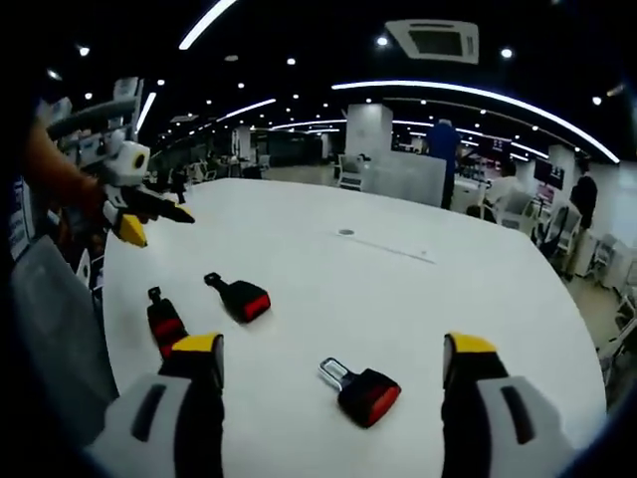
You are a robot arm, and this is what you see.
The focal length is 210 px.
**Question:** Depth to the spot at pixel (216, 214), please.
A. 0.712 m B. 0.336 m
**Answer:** A.

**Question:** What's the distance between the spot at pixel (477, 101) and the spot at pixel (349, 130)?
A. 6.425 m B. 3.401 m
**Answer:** B.

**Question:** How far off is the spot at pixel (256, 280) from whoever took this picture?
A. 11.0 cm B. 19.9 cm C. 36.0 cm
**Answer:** C.

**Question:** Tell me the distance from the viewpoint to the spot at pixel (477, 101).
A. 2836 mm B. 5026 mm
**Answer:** A.

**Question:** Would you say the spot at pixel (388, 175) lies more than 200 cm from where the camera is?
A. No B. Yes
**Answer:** A.

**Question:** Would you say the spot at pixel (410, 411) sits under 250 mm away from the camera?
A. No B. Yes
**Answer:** B.

